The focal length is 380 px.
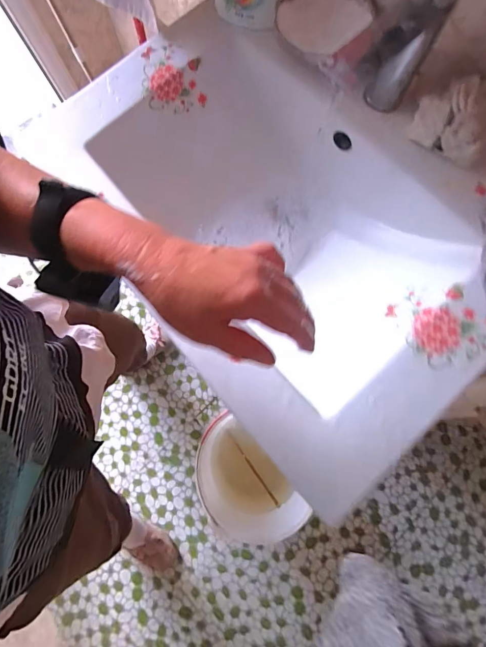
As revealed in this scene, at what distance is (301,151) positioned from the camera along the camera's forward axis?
53.4cm

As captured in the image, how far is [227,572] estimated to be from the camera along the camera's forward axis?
47.36 inches

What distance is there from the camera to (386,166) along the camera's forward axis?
50.0 centimetres

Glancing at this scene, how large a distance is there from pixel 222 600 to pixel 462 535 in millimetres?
663

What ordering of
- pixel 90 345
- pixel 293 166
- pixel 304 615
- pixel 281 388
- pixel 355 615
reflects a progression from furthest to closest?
pixel 304 615
pixel 293 166
pixel 90 345
pixel 281 388
pixel 355 615

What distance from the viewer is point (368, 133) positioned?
0.474 m

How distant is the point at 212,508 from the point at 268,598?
14.49 inches

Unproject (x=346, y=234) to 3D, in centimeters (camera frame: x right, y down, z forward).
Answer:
(15.3, -14.7, 57.5)

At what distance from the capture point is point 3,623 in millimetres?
492

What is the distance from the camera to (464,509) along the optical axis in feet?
3.978

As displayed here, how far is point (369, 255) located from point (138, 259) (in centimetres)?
39.0

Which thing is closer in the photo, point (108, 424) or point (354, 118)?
point (354, 118)

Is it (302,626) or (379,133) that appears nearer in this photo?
(379,133)

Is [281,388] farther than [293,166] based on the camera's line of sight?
No

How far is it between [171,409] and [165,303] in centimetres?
103.0

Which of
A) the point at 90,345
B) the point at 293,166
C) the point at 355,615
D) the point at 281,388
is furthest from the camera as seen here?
the point at 293,166

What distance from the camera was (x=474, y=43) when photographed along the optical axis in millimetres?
399

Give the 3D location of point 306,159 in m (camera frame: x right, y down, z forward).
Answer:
(0.094, -0.254, 0.541)

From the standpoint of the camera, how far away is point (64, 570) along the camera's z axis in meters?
0.611

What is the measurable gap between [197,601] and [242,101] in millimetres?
1253

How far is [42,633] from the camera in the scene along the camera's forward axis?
1.160 m

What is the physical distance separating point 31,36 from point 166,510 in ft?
4.665

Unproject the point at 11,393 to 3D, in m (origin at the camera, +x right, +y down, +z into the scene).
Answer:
(-0.127, 0.033, 0.209)
